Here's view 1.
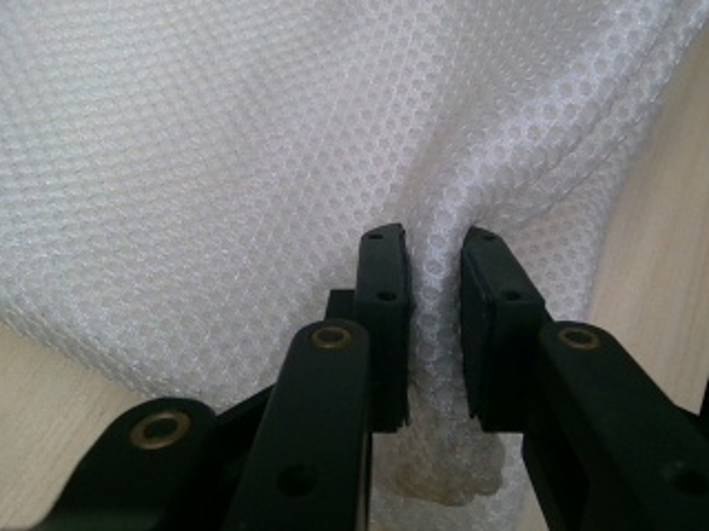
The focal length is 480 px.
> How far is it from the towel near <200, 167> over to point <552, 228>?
roughly 10.1 centimetres
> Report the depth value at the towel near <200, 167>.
roughly 14.1 centimetres
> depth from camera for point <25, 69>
roughly 14.3 centimetres
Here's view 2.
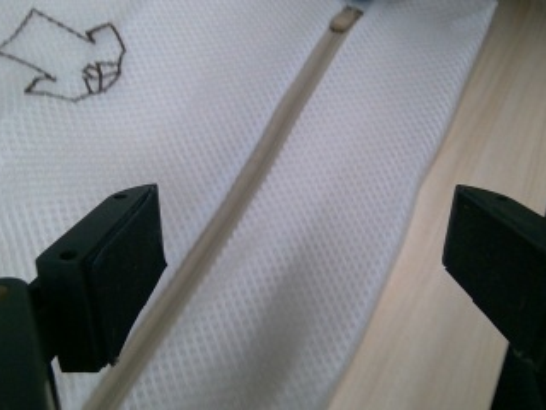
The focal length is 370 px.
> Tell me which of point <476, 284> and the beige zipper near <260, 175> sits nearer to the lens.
point <476, 284>
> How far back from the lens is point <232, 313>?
roughly 16.8 centimetres
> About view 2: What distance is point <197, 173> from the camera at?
roughly 18.9 centimetres
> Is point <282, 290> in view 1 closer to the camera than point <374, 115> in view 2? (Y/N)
Y
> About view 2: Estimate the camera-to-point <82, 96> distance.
roughly 19.8 centimetres
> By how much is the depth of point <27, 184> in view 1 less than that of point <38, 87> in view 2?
6.9 centimetres
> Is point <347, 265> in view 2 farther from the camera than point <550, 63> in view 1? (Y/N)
Y
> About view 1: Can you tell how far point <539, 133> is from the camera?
roughly 9.9 centimetres
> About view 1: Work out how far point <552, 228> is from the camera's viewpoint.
roughly 13.1 centimetres
